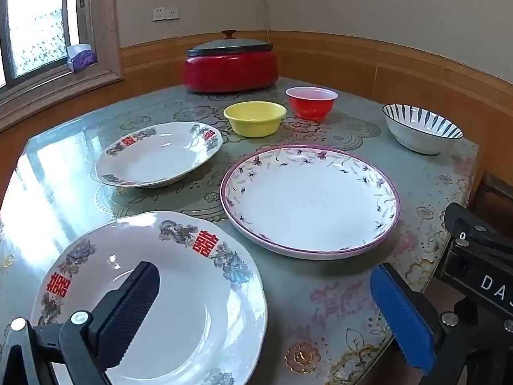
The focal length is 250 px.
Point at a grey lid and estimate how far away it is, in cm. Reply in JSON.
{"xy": [228, 45], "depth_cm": 67.4}
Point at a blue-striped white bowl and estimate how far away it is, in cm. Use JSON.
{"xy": [434, 128], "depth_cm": 46.7}
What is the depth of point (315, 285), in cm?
21.6
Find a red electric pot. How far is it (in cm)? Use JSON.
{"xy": [223, 65], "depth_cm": 66.7}
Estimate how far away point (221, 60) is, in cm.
65.9
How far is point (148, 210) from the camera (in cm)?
29.9
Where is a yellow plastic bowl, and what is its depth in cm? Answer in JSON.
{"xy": [258, 123], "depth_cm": 42.7}
